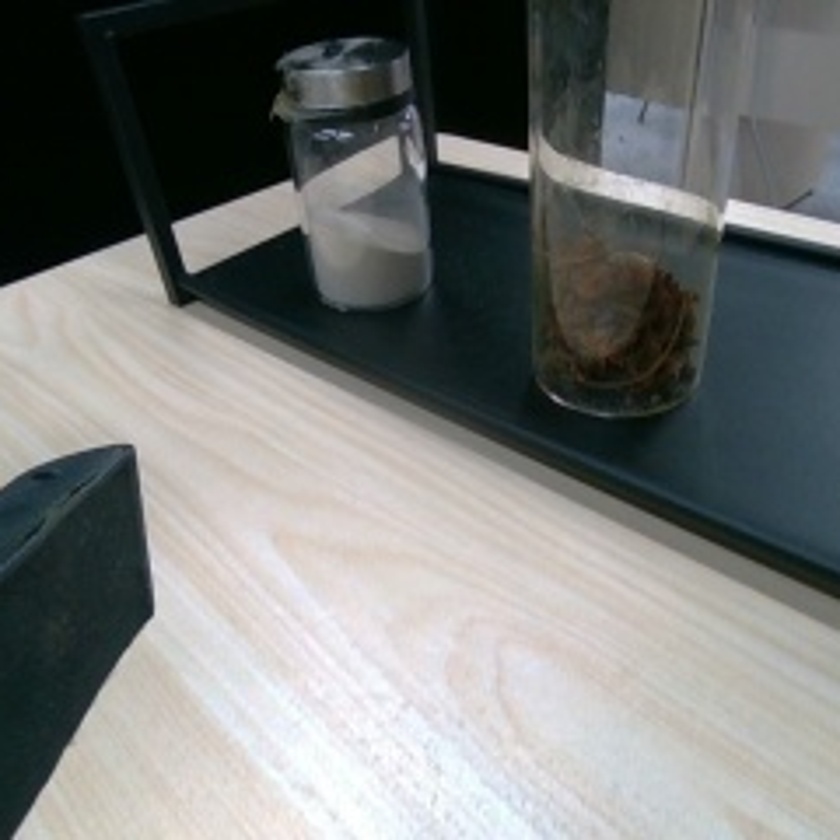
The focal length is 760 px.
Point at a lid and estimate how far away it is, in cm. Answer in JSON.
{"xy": [344, 75], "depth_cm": 29.4}
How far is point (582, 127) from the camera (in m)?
0.226
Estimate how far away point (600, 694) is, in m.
0.202
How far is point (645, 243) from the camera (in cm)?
24.1
